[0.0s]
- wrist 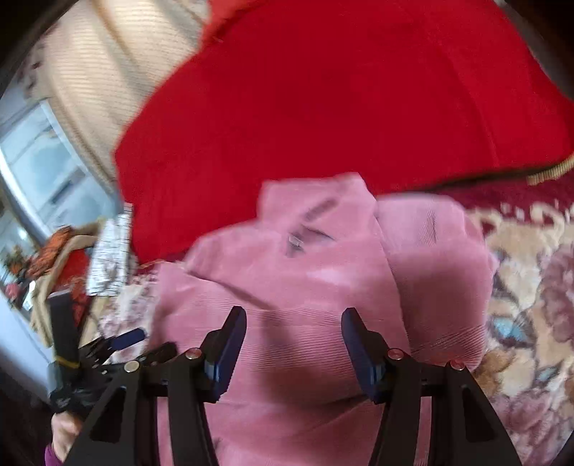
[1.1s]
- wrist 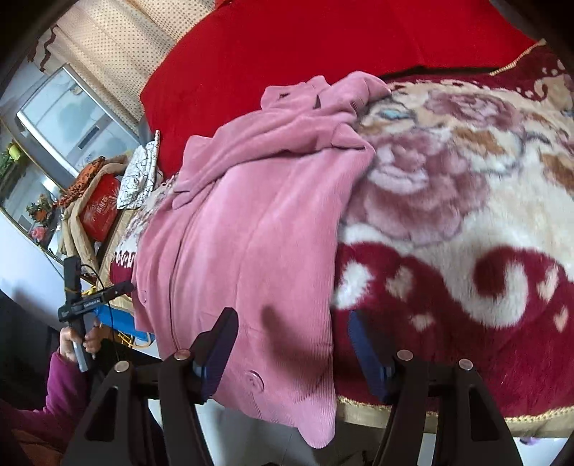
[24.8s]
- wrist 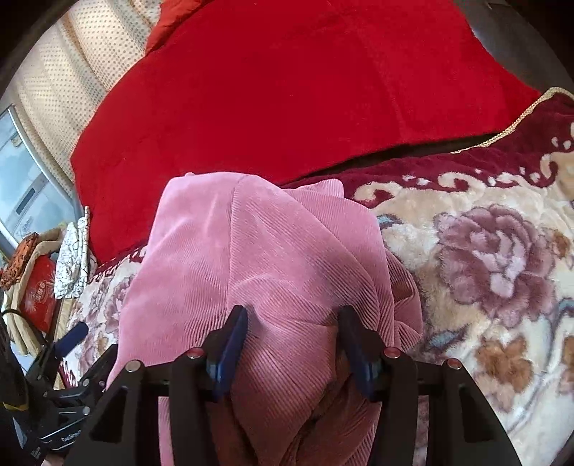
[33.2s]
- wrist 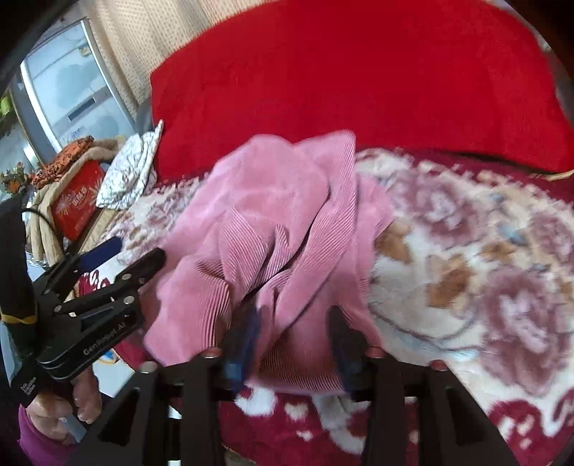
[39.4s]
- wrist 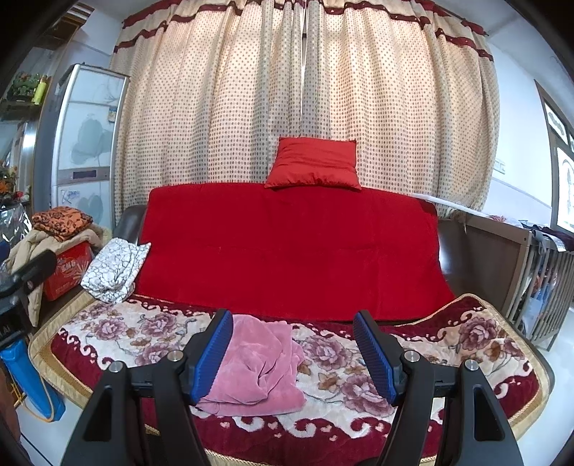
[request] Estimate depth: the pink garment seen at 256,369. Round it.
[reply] 0.41 metres.
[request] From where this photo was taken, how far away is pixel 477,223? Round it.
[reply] 0.87 metres.
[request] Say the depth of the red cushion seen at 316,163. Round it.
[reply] 0.99 metres.
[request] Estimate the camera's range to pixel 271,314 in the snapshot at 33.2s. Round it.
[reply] 0.14 metres.
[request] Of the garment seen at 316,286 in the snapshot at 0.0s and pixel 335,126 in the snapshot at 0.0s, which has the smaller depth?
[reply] The garment seen at 316,286 in the snapshot at 0.0s.
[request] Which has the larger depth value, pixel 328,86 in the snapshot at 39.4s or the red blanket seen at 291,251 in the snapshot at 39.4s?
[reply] Pixel 328,86 in the snapshot at 39.4s.
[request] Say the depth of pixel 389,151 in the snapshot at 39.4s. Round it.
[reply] 1.03 metres.
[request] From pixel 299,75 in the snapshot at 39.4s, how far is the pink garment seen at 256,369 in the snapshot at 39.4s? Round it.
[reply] 1.41 metres.
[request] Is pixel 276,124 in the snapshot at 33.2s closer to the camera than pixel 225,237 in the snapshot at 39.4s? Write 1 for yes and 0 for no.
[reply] 1
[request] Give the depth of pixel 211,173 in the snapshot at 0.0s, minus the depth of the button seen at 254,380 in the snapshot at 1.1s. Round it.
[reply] 0.30 metres.
